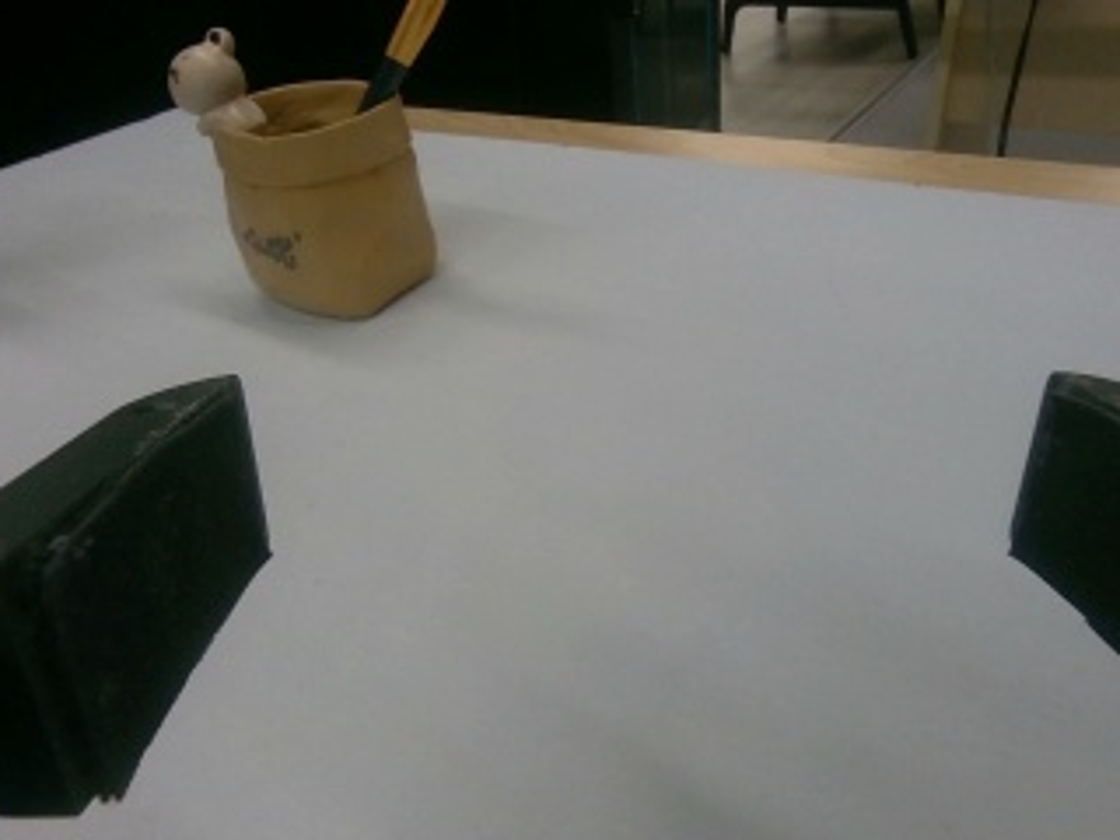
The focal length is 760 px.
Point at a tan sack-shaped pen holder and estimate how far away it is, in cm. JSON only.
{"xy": [330, 218], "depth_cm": 28.8}
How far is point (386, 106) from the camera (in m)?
0.28
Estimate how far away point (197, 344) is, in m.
0.32
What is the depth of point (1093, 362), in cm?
23.5
